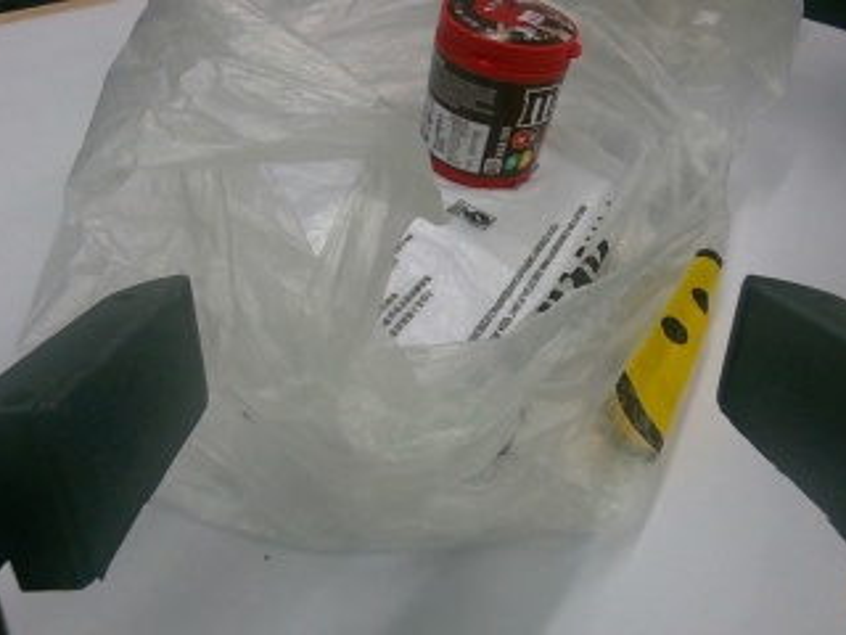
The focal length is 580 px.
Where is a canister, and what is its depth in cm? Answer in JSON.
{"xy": [498, 85], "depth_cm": 25.4}
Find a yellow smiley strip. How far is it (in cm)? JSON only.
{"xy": [662, 350], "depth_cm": 20.2}
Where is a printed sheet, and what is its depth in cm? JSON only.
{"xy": [498, 265], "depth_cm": 25.8}
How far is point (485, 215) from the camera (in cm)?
28.0
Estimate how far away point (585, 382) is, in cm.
17.9
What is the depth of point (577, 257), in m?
0.27
